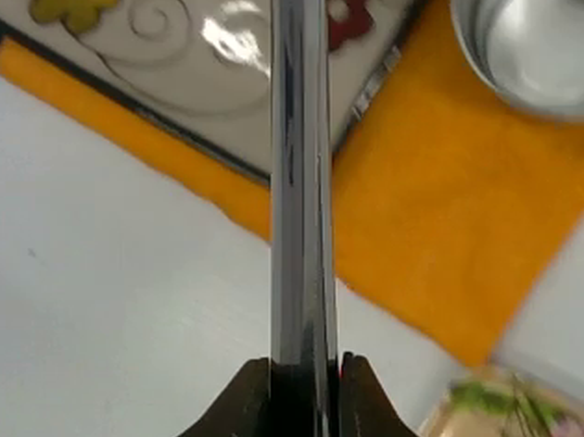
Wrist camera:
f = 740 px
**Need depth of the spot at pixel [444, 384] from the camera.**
328 mm

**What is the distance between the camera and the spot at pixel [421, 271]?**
321 mm

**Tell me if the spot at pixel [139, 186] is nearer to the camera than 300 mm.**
No

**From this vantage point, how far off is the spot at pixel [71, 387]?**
386 mm

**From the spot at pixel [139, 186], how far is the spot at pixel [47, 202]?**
54 mm

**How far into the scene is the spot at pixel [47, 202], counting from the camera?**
386 mm

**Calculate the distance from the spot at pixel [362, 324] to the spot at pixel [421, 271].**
40 mm

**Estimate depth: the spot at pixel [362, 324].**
339 mm

